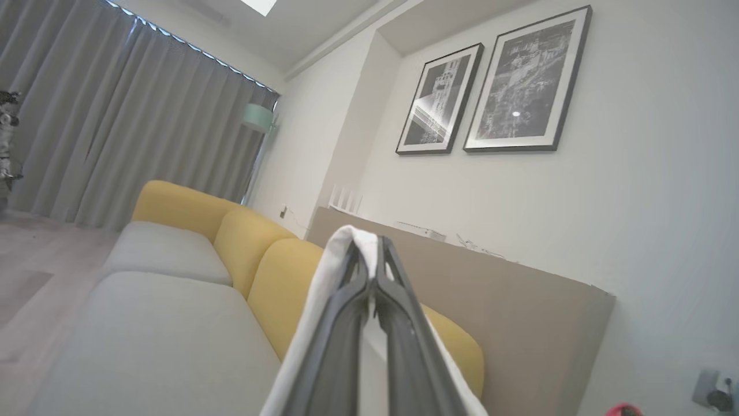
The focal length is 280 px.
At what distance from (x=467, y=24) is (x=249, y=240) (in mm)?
1819

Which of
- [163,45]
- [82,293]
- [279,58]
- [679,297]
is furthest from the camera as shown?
[279,58]

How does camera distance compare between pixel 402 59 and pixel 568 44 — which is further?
pixel 402 59

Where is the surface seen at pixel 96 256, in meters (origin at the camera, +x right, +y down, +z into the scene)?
(-2.005, 0.264, 1.991)

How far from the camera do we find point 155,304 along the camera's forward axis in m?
0.939

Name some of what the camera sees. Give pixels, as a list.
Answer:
- garment [341,249]

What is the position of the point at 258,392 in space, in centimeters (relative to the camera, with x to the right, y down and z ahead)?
(-27.8, 43.1, 69.6)

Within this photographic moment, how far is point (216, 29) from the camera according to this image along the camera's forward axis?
2.985 m

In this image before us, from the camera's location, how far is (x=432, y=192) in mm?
1477

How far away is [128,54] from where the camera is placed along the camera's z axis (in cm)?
261.4

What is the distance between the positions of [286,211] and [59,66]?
2.469m

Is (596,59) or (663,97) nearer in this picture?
(663,97)

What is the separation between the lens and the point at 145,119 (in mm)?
2756

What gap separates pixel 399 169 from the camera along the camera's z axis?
1745mm

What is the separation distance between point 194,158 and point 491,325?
3349 millimetres

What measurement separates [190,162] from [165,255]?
1.936 metres

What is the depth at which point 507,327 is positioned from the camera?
76.9cm

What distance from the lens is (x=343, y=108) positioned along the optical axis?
1977 mm
